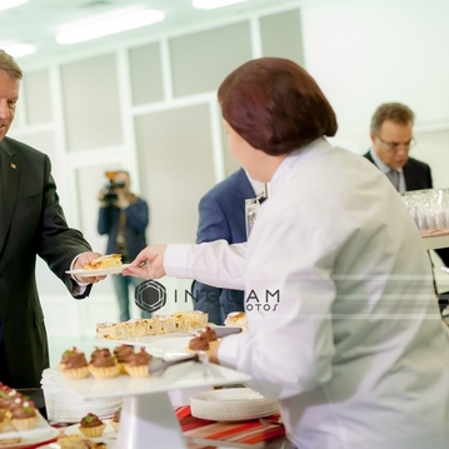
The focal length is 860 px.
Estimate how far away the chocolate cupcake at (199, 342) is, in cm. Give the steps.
Edge pixels: (188, 343), (209, 343)
Physical size ≈ 4.1 cm
Apparent size = 209 − 188 = 21 px
Depth = focal length × physical size / apparent size = 860 × 4.1 / 21 = 167.9 cm
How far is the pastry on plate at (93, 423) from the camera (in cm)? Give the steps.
Edge pixels: (79, 426), (105, 426)
Physical size ≈ 5.7 cm
Apparent size = 105 − 79 = 26 px
Depth = focal length × physical size / apparent size = 860 × 5.7 / 26 = 188.5 cm
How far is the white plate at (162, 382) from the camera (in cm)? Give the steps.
Edge pixels: (60, 383), (249, 376)
Physical size ≈ 33.5 cm
Apparent size = √((249 − 60)² + (383 − 376)²) = 189 px
Depth = focal length × physical size / apparent size = 860 × 33.5 / 189 = 152.4 cm
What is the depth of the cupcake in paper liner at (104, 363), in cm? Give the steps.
Edge pixels: (88, 366), (120, 366)
Physical size ≈ 6.1 cm
Apparent size = 120 − 88 = 32 px
Depth = focal length × physical size / apparent size = 860 × 6.1 / 32 = 163.9 cm
